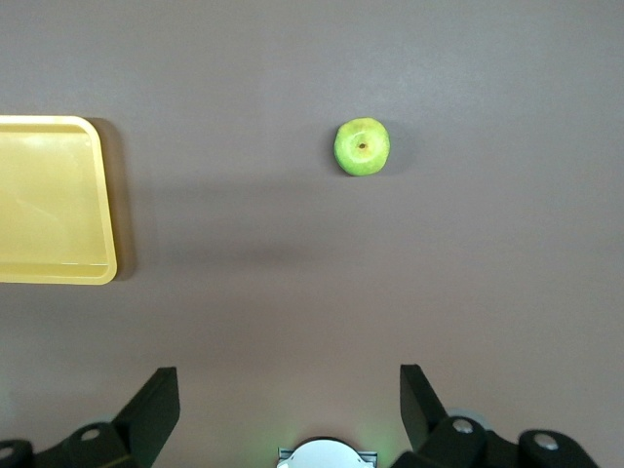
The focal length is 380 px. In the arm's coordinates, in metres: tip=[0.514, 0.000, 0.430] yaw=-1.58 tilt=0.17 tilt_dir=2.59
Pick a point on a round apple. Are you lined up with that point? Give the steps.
Round apple: at (363, 140)
Where the gripper would land: (328, 202)
Gap right in the picture: about 0.048 m
Gap up in the picture: about 0.092 m
Picture right, in the arm's axes = (cos(yaw), sin(yaw)) = (cos(-1.58), sin(-1.58)) = (-0.009, -1.000)
Picture up, in the arm's axes = (-sin(yaw), cos(yaw)) = (1.000, -0.009)
Move = gap right * picture right + gap up * picture up = 0.048 * (-0.009, -1.000) + 0.092 * (1.000, -0.009) = (0.092, -0.049) m
New position = tip + move = (0.514, 0.000) + (0.092, -0.049) = (0.606, -0.049) m
Length of the move = sqrt(0.092^2 + (-0.049)^2) = 0.104 m
Lined up (within 0.02 m)? 0.104 >= 0.02, so no
